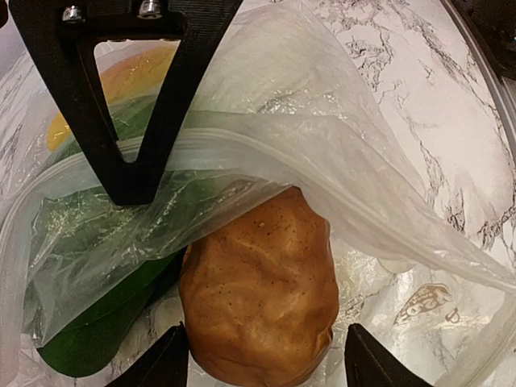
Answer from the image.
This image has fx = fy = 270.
claw alignment to the brown potato: 0.2 cm left; 2.5 cm up
camera range to the brown potato: 8.5 cm
